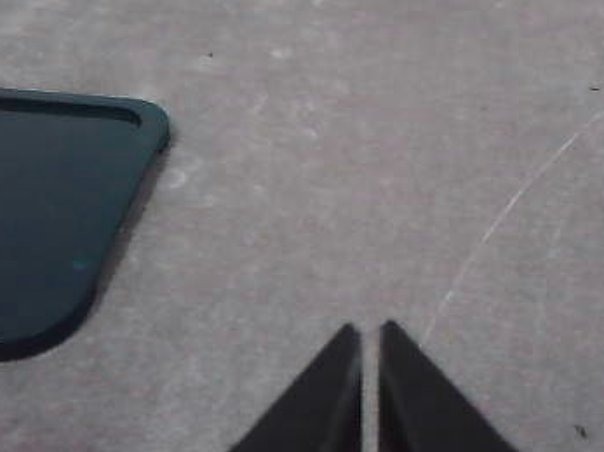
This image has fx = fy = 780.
**Is the distance from the camera to the point at x=216, y=235 smaller than the distance from the camera to the point at x=446, y=437? Return JSON.**
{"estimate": false}

**which one closer to camera, the point at x=213, y=345 or the point at x=385, y=239? Return JSON.**
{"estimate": "point at x=213, y=345"}

**Which is the closer of the two, the point at x=13, y=306 or the point at x=314, y=444? Return JSON.**
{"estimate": "point at x=314, y=444"}

**How far away does the point at x=291, y=167 sit from the point where this was shot? I need it in inches. Return JSON.**
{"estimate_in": 14.3}

